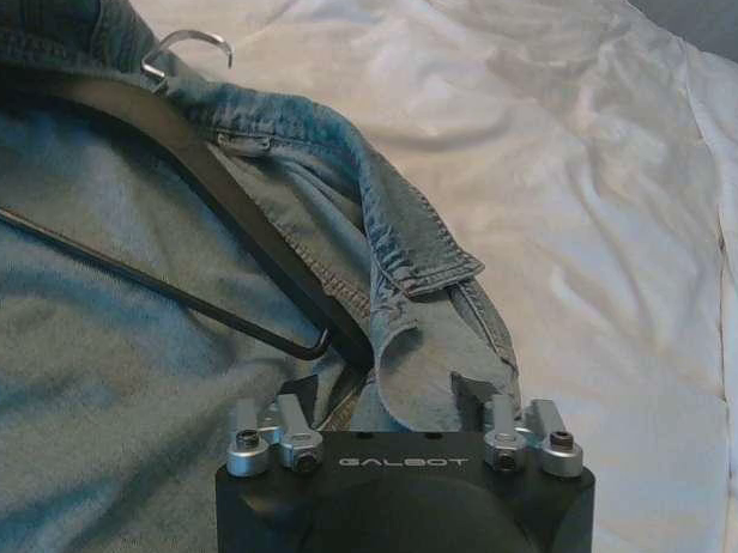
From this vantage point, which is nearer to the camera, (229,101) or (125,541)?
(125,541)

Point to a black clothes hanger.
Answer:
(227,207)

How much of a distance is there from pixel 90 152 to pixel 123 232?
6.6 centimetres

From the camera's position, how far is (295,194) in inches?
15.82

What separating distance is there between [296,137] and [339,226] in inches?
3.45

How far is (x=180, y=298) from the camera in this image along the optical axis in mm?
297

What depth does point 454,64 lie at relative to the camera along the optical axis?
57.6cm

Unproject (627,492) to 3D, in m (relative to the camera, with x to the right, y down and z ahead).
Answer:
(0.208, 0.174, 0.376)

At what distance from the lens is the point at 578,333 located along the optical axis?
44.6 cm

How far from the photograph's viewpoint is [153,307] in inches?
11.65

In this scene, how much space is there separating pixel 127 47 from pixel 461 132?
333 millimetres

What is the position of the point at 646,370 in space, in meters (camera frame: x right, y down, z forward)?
(0.268, 0.091, 0.454)

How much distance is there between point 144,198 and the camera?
1.084 ft

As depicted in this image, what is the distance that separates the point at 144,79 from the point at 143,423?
0.824 feet

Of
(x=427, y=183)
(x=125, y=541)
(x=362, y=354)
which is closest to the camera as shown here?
(x=125, y=541)

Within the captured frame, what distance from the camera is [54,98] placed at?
1.022 ft

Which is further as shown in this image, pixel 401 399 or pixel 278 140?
pixel 278 140

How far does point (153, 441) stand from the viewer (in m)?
0.26
